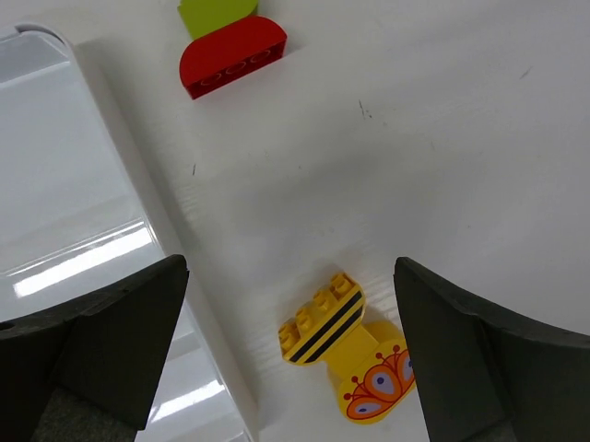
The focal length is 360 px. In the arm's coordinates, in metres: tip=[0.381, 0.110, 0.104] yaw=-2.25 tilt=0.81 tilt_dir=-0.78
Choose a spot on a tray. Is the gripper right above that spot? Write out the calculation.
Tray: at (121, 138)
Where the gripper would land: (280, 239)
Offset right in the picture ~ -0.095 m
Offset up in the picture ~ 0.062 m
Picture right, in the arm's axes = (cos(yaw), sin(yaw)) = (cos(-2.25), sin(-2.25)) = (-0.628, -0.778)
Picture up, in the arm's axes = (-sin(yaw), cos(yaw)) = (0.778, -0.628)
Move = offset right * picture right + offset up * picture up = -0.095 * (-0.628, -0.778) + 0.062 * (0.778, -0.628) = (0.108, 0.035) m
Goal = tip + move = (0.381, 0.110) + (0.108, 0.035) = (0.489, 0.145) m
Distance to move = sqrt(0.108**2 + 0.035**2) = 0.114 m
Lined up (within 0.02 m)? 0.114 >= 0.02, so no
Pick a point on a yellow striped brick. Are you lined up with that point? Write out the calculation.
Yellow striped brick: at (323, 326)
Where the gripper would land: (280, 239)
Offset right in the picture ~ 0.024 m
Offset up in the picture ~ -0.049 m
Picture right, in the arm's axes = (cos(yaw), sin(yaw)) = (cos(-2.25), sin(-2.25)) = (-0.628, -0.778)
Picture up, in the arm's axes = (-sin(yaw), cos(yaw)) = (0.778, -0.628)
Move = offset right * picture right + offset up * picture up = 0.024 * (-0.628, -0.778) + (-0.049) * (0.778, -0.628) = (-0.053, 0.012) m
Goal = tip + move = (0.381, 0.110) + (-0.053, 0.012) = (0.328, 0.122) m
Distance to move = sqrt((-0.053)**2 + 0.012**2) = 0.054 m
Lined up (within 0.02 m)? 0.054 >= 0.02, so no
